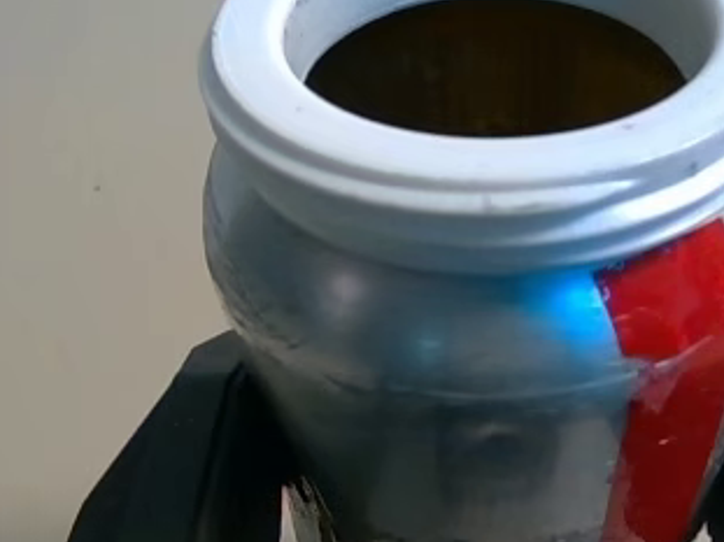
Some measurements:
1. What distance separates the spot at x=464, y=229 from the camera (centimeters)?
6.5 cm.
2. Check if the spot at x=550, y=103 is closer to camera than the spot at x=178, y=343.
Yes.
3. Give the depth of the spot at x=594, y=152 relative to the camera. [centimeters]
6.5 cm.
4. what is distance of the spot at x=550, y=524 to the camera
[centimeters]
8.4 cm.
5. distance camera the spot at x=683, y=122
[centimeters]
6.8 cm.
